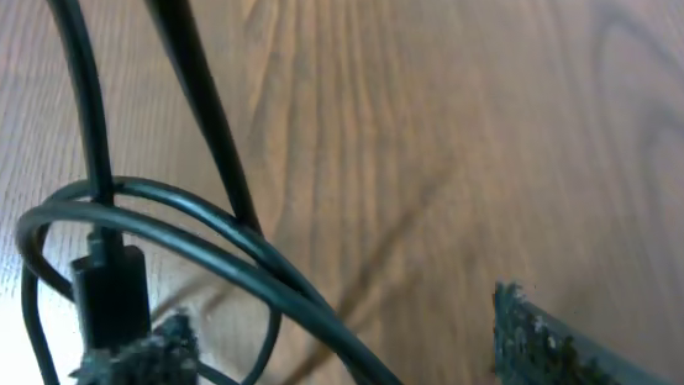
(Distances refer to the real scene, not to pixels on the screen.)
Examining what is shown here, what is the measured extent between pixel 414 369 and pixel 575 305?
89mm

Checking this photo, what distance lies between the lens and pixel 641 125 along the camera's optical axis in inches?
9.77

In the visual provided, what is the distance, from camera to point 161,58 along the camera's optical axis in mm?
232

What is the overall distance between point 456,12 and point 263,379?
0.249 metres

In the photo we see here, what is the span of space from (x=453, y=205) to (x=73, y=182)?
0.643 ft

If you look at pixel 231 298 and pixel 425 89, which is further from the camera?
pixel 425 89

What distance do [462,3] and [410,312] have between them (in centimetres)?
20.9

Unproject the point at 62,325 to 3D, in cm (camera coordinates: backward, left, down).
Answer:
(-17.2, 12.4, 5.9)

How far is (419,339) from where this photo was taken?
0.610 feet

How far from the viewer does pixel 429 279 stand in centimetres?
19.7

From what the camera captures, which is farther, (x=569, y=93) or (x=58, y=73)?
(x=569, y=93)

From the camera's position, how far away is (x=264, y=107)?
0.740 feet

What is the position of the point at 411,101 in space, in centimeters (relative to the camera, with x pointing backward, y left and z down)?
(-23.7, -4.1, -5.3)

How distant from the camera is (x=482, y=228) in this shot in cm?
21.1

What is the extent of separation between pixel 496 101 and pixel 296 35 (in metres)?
0.129

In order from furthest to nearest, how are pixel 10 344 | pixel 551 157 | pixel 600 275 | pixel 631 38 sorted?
pixel 631 38 → pixel 551 157 → pixel 600 275 → pixel 10 344

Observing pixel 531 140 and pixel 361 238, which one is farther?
pixel 531 140

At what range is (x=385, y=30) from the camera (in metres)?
0.257

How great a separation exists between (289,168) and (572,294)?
0.518 ft

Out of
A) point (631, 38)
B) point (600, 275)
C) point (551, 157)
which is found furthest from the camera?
point (631, 38)

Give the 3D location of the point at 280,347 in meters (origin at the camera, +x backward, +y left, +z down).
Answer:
(-0.178, 0.027, 0.070)

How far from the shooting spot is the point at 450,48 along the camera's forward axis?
0.840ft

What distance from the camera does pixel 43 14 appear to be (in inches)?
9.29
